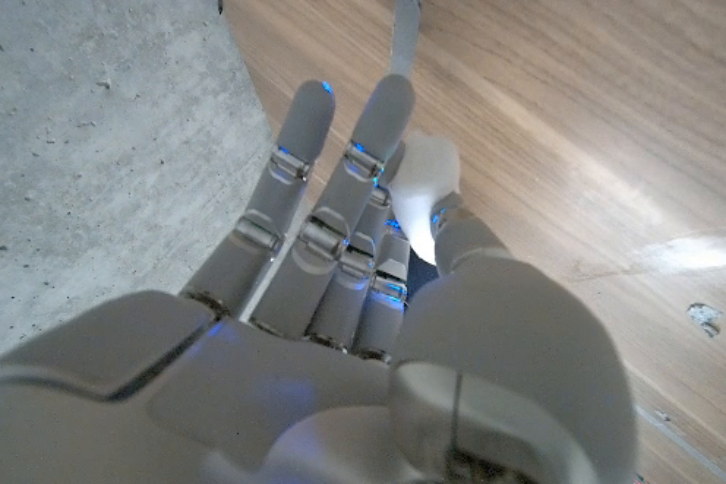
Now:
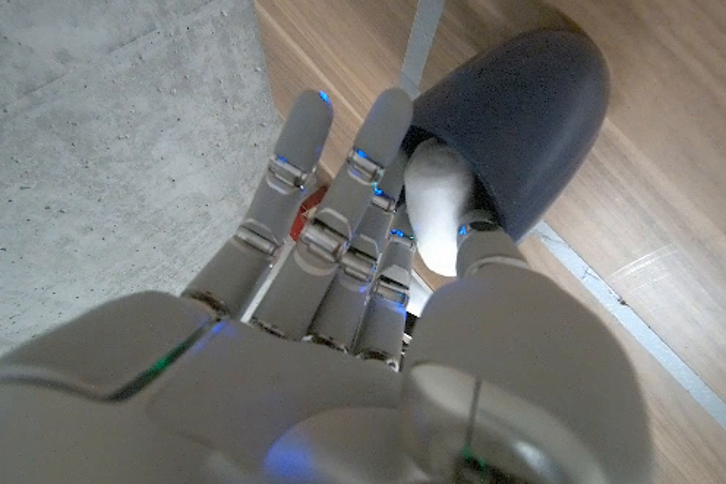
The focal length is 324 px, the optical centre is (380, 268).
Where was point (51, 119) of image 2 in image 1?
[176, 252]
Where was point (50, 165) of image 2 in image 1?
[175, 276]
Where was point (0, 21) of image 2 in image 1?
[159, 220]
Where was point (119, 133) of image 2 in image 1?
[207, 244]
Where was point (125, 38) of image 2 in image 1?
[210, 197]
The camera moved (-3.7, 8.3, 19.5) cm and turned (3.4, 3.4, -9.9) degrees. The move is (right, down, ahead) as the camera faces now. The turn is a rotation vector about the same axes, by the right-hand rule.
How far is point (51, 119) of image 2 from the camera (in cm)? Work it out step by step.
Match in image 1: (176, 252)
Lens distortion: small, but non-square pixels can throw off triangulation
Estimated depth ≈ 31.6 cm
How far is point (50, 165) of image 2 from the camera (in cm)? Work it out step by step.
Match in image 1: (175, 276)
Lens distortion: small, but non-square pixels can throw off triangulation
Estimated depth ≈ 34.6 cm
